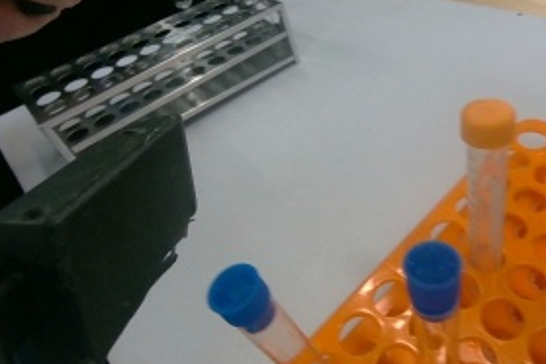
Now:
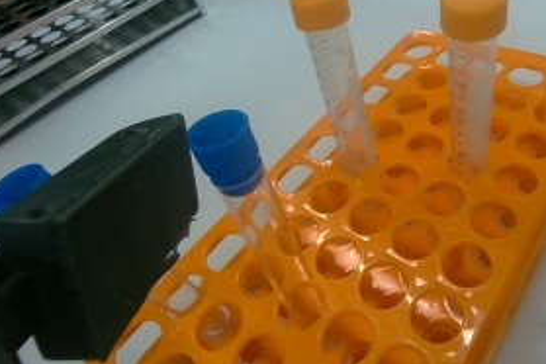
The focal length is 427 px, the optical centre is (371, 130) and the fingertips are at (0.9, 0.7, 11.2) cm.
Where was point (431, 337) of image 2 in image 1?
out of view
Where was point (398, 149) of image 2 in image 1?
[523, 248]
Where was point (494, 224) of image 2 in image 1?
out of view
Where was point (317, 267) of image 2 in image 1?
[448, 363]
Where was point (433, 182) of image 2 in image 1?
out of view
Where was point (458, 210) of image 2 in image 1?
out of view
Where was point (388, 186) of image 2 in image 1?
[518, 288]
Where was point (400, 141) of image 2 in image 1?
[524, 239]
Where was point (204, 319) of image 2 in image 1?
out of view
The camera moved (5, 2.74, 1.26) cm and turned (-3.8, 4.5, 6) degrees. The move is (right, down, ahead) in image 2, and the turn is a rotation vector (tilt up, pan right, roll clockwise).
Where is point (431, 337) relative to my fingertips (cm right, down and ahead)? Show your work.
Same point in image 1: out of view, so can't triangulate
Depth ≈ 14.4 cm
Right of the camera = (x − centre x) × depth / focal length = (431 − 371) × 14.4 / 427 = 2.0 cm
Down from the camera = (y − centre y) × depth / focal length = (337 − 130) × 14.4 / 427 = 7.0 cm
Offset = (right, down, depth) − fingertips = (2.0, 7.0, 14.4) − (0.9, 0.7, 11.2) = (1.1, 6.3, 3.2) cm
Would closing now pinch that exact spot? no
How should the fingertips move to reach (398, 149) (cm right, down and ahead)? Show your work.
Same point in image 1: (523, 248)
Lens distortion: small
Corrected for the turn = (523, 248) rotated by (3.8, -4.5, -6) degrees = (494, 201)
Shift in x = 494 − 398 = 96 px
Pixels from centre = 494 − 371 = 123 px
Depth = (focal length × move right − pixels from centre × move ahead) / shift = (427 × 5 − 123 × 1.26) / 96 = (2135 − 154.98) / 96 = 1980.02 / 96 = 20.6 cm
Right of the camera = (x − centre x) × depth / focal length = (398 − 371) × 20.6 / 427 = 1.3 cm
Down from the camera = (y − centre y) × depth / focal length = (149 − 130) × 20.6 / 427 = 0.9 cm
Offset = (right, down, depth) − fingertips = (1.3, 0.9, 20.6) − (0.9, 0.7, 11.2) = (0.4, 0.2, 9.4) cm
Would closing now pinch that exact spot? no
